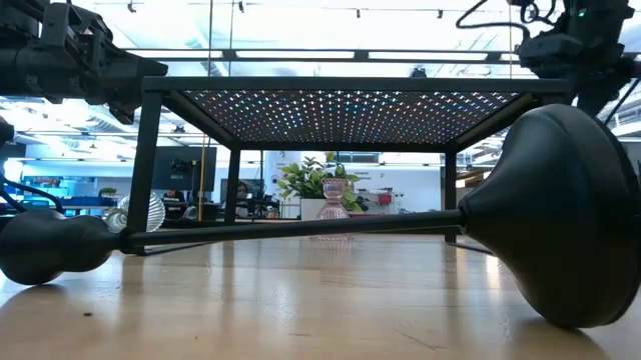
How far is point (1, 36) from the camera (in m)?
0.376
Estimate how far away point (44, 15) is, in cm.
31.9
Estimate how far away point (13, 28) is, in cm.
38.0
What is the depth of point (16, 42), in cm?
39.0
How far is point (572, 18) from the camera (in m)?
0.411
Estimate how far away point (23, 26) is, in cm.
38.2
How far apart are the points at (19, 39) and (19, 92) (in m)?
0.065
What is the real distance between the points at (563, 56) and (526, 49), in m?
0.045
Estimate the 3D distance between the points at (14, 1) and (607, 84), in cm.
73.5
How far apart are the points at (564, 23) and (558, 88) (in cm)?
9.3
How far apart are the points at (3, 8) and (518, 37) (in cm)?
64.4
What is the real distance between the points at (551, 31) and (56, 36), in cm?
58.2
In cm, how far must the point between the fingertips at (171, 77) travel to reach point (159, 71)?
2.6
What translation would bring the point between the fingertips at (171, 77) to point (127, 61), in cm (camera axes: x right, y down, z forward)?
-3.4, -0.7, -3.9
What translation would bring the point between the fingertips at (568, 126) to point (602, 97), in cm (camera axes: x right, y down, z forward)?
3.9, -3.7, -0.8
